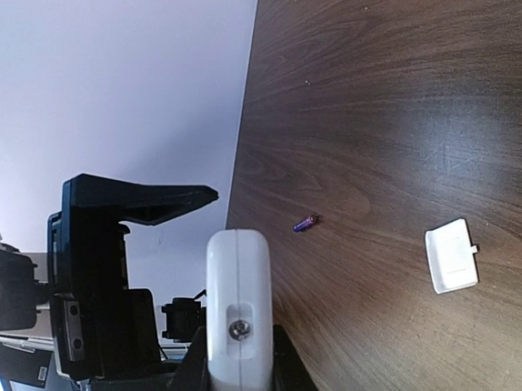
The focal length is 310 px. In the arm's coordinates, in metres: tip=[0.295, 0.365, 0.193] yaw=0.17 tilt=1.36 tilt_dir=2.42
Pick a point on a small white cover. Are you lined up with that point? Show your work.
Small white cover: at (447, 245)
Where the gripper would land if lowered straight down: (496, 291)
Gap right in the picture: about -0.032 m
Gap up in the picture: about 0.042 m
Picture right, in the arm's axes = (cos(yaw), sin(yaw)) = (cos(0.17), sin(0.17)) = (0.986, 0.169)
Picture up, in the arm's axes = (-sin(yaw), cos(yaw)) = (-0.169, 0.986)
Move = gap right * picture right + gap up * picture up = -0.032 * (0.986, 0.169) + 0.042 * (-0.169, 0.986) = (-0.039, 0.036) m
Goal = tip + move = (0.295, 0.365) + (-0.039, 0.036) = (0.256, 0.401) m
Length of the move = sqrt((-0.039)^2 + 0.036^2) = 0.053 m
Lined up (within 0.02 m)? 0.053 >= 0.02, so no
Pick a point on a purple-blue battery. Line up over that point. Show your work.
Purple-blue battery: at (308, 222)
Where the gripper would land if lowered straight down: (496, 291)
Gap right in the picture: about -0.214 m
Gap up in the picture: about 0.118 m
Picture right, in the arm's axes = (cos(yaw), sin(yaw)) = (cos(0.17), sin(0.17)) = (0.986, 0.169)
Picture up, in the arm's axes = (-sin(yaw), cos(yaw)) = (-0.169, 0.986)
Move = gap right * picture right + gap up * picture up = -0.214 * (0.986, 0.169) + 0.118 * (-0.169, 0.986) = (-0.231, 0.080) m
Goal = tip + move = (0.295, 0.365) + (-0.231, 0.080) = (0.064, 0.445) m
Length of the move = sqrt((-0.231)^2 + 0.080^2) = 0.244 m
Lined up before moving (within 0.02 m)? 0.244 >= 0.02, so no
